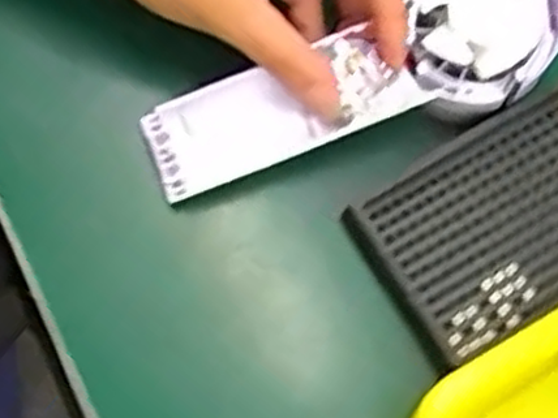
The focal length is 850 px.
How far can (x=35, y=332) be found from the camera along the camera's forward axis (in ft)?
1.402

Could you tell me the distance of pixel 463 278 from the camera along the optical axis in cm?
35.5

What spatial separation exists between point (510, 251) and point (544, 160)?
0.140 ft

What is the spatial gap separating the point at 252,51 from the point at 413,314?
0.124 m

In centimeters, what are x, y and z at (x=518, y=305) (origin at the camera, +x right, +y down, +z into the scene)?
(9.5, 3.9, 35.1)

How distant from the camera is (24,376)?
42.1cm

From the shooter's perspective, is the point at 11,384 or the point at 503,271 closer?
the point at 503,271

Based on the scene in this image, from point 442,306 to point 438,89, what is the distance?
0.293 ft

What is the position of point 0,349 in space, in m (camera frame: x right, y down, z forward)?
(-0.141, 0.071, 0.418)

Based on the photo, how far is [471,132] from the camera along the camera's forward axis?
0.370 meters

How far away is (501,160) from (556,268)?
5.0cm

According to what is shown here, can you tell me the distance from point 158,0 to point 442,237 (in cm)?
15.1

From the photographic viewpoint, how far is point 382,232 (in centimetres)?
35.3

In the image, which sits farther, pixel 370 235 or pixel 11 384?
pixel 11 384

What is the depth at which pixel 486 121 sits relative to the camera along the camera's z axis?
36.7 centimetres

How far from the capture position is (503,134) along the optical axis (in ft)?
1.214

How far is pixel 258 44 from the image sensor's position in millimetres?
346

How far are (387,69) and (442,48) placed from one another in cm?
2.5

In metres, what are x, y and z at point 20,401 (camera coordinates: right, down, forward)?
(-0.131, 0.097, 0.418)

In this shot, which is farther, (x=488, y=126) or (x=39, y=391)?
(x=39, y=391)

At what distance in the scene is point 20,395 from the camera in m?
0.418
